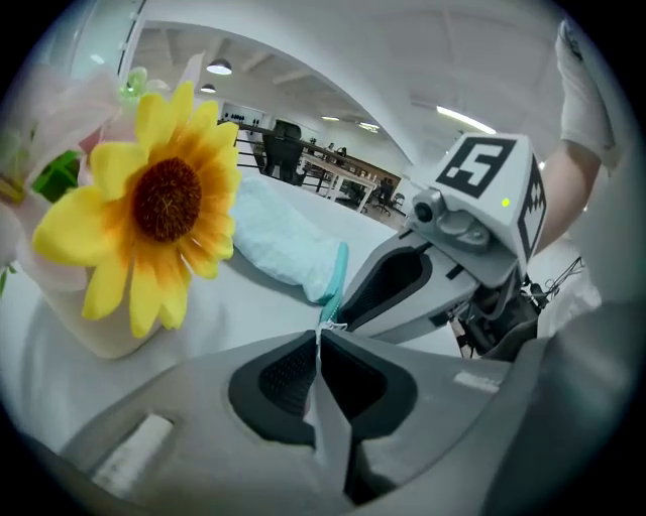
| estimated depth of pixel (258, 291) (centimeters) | 14 |
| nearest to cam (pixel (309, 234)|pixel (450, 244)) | pixel (450, 244) |
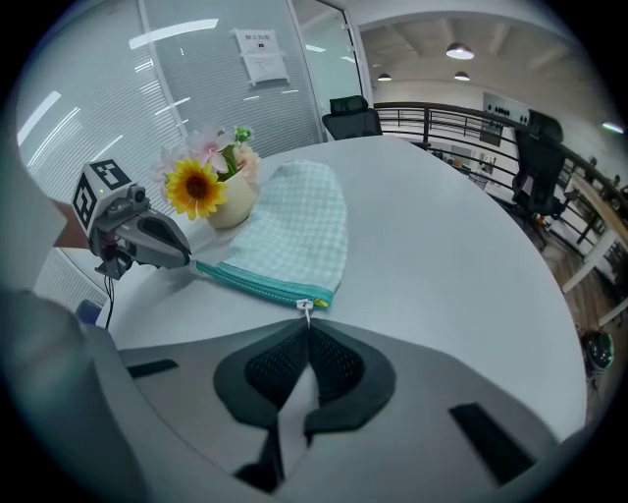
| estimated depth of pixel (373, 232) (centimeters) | 17 |
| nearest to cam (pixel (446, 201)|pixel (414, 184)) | pixel (446, 201) |
